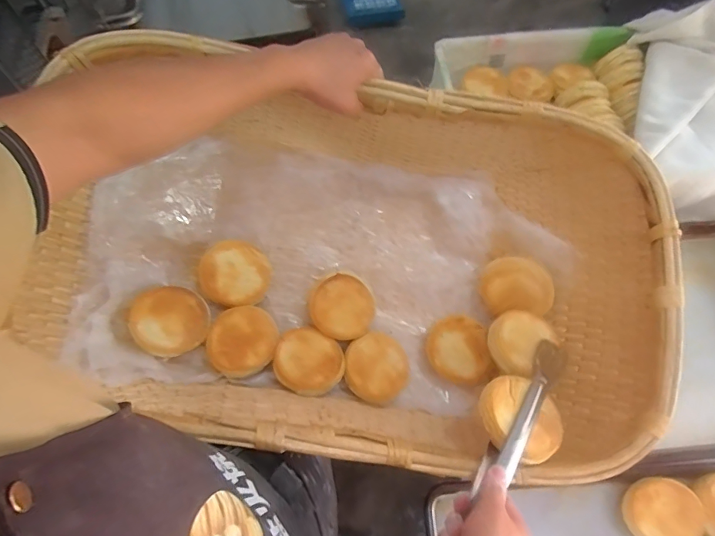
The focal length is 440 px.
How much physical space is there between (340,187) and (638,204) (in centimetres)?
43.1

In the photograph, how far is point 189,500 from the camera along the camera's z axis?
307 millimetres

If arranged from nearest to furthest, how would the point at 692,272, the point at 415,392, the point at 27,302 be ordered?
the point at 27,302 < the point at 415,392 < the point at 692,272

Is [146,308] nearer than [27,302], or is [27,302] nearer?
[27,302]

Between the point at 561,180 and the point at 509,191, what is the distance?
84 millimetres

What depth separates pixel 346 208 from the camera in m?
0.73

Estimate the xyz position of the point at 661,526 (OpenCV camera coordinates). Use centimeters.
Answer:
(44.4, 37.8, 64.5)

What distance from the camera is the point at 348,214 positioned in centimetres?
73.7

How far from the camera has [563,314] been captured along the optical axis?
2.186ft

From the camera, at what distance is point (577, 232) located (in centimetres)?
66.3

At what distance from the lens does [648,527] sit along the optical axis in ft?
2.12

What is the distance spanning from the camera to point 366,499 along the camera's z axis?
4.596 feet

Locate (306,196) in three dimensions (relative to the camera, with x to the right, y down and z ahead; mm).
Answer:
(-84, -118, 727)

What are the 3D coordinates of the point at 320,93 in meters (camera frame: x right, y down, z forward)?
(-0.045, -0.211, 0.526)

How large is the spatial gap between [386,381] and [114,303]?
1.281 feet

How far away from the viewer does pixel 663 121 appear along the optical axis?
2.761ft

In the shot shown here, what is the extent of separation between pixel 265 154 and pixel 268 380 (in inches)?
13.94

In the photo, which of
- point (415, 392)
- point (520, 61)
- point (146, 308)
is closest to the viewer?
point (146, 308)

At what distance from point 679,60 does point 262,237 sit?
921mm

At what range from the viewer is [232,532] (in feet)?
1.10

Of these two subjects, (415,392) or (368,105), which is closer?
(368,105)

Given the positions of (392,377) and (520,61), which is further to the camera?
(520,61)

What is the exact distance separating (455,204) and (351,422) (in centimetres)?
37.0
